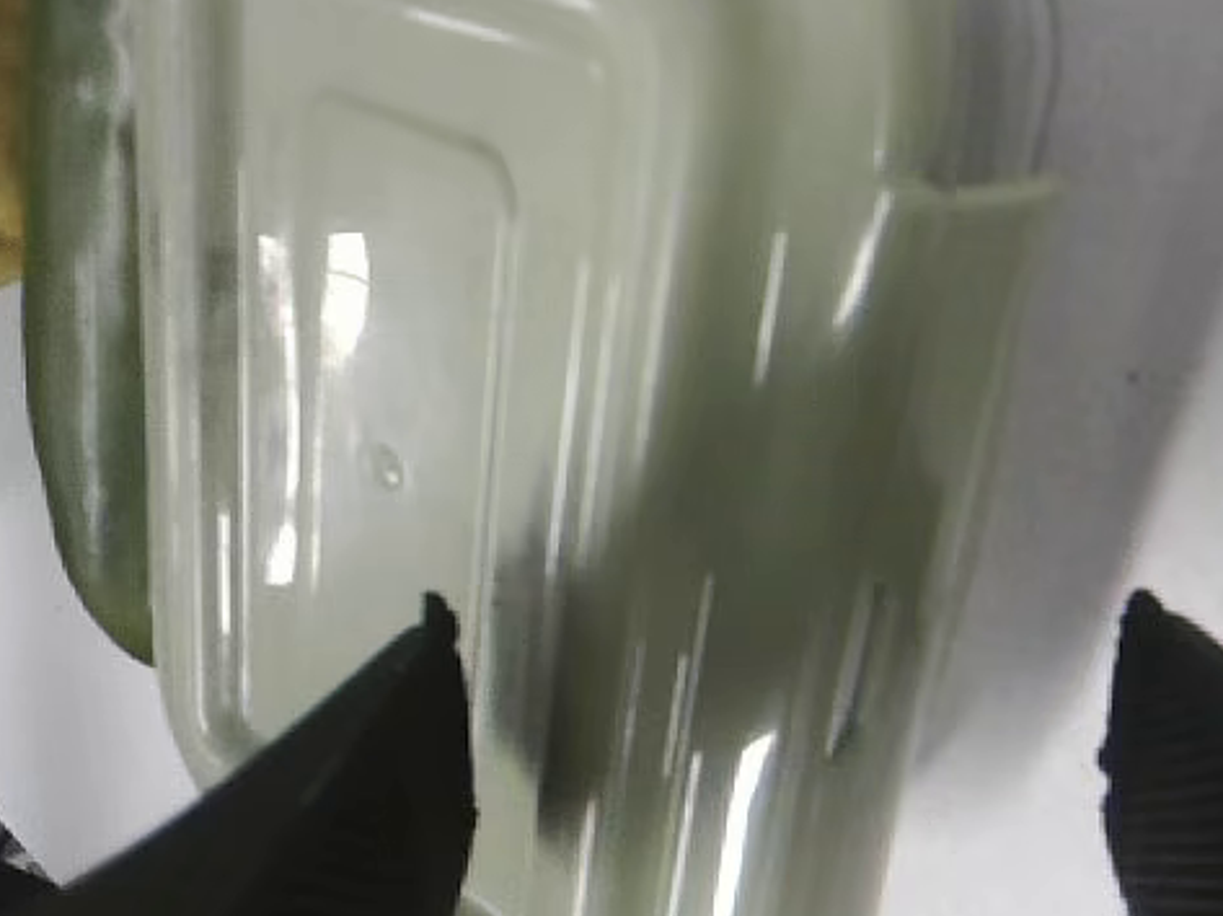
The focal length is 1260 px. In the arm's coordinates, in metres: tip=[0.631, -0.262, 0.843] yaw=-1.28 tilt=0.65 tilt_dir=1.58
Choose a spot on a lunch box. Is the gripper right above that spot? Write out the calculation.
Lunch box: pixel (588, 456)
Where the gripper would land: (784, 700)
Gap right in the image ≈ -0.014 m
Gap up in the image ≈ 0.025 m
Image right, in the arm's axes = (cos(yaw), sin(yaw)) = (cos(-1.28), sin(-1.28)) = (0.287, -0.958)
Image up, in the arm's axes = (-sin(yaw), cos(yaw)) = (0.958, 0.287)
Move = gap right * image right + gap up * image up = -0.014 * (0.287, -0.958) + 0.025 * (0.958, 0.287) = (0.020, 0.021) m
Target = tip + move = (0.631, -0.262) + (0.020, 0.021) = (0.651, -0.241) m
Distance to move = sqrt(0.020^2 + 0.021^2) = 0.029 m
Lined up (within 0.02 m)? 0.029 >= 0.02, so no
